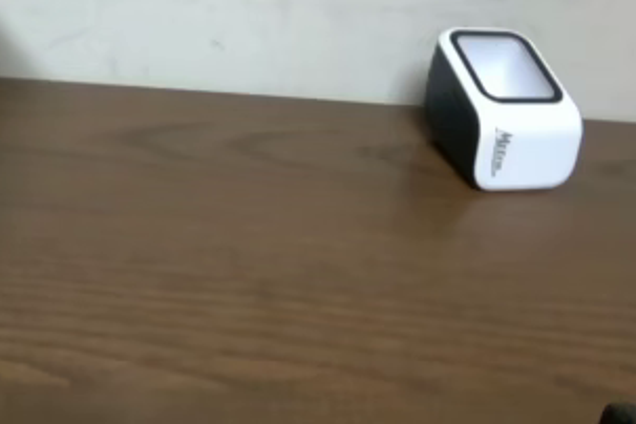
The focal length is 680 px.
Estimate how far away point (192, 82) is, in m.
0.605
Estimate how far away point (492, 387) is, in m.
0.340
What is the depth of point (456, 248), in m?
0.442
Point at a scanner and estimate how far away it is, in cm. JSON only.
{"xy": [504, 110], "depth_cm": 48.2}
